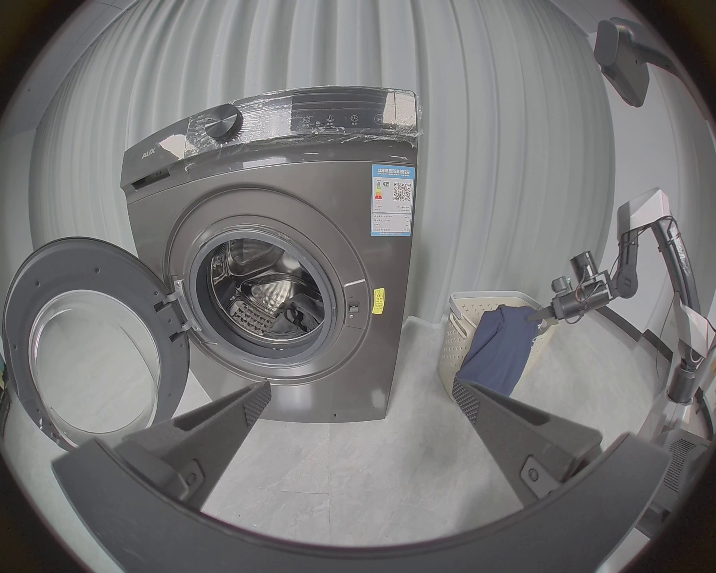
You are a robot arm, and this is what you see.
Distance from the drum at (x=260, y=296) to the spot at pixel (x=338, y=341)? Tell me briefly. About 428 mm apart.
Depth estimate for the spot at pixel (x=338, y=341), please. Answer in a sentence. The camera is 403 mm from the spot at pixel (x=338, y=341).
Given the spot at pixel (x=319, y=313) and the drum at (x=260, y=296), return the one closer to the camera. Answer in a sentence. The spot at pixel (x=319, y=313) is closer to the camera.
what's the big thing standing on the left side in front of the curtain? it's a dark grey front-loading washing machine.
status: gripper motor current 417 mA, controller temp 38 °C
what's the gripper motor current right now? 417 mA
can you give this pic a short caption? robot arms on laundry duty
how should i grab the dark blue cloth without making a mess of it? pinch a thick fold of it firmly and lift slowly so it doesn't snag or drag on the floor.
